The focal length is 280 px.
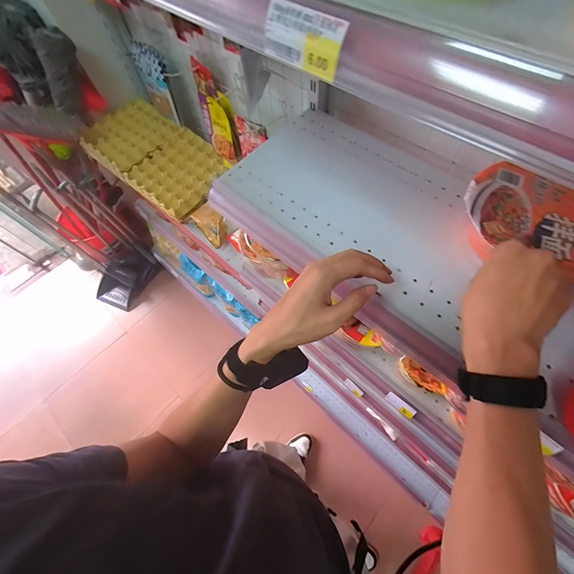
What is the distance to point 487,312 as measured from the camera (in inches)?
10.28

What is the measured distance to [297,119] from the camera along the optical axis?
53.8cm

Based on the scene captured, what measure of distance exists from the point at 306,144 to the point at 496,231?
336mm

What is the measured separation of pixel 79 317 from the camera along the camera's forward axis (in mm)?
1585

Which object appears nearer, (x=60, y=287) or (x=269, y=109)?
(x=269, y=109)

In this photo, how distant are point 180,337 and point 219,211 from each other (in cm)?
120.6

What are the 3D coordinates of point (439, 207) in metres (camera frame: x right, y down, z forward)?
(0.235, -0.122, 0.435)

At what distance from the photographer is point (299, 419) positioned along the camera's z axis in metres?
1.296

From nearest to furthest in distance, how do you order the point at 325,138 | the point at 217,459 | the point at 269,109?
1. the point at 217,459
2. the point at 325,138
3. the point at 269,109

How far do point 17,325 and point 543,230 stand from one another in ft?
6.961

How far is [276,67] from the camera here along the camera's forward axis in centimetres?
62.3

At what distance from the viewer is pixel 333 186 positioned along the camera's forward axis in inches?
18.46

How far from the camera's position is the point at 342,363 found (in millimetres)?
819

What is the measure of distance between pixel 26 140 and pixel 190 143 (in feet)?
1.708

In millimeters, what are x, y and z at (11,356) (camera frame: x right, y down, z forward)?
(-1448, 367, 1484)

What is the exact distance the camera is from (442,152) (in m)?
0.487

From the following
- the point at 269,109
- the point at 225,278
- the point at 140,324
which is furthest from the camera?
the point at 140,324

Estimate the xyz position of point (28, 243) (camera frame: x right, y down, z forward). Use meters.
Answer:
(-1.465, -0.247, 1.603)

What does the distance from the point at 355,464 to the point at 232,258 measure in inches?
40.50

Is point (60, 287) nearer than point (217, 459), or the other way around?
point (217, 459)

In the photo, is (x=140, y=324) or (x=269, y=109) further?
(x=140, y=324)

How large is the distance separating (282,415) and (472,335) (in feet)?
3.943

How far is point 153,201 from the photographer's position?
904 mm
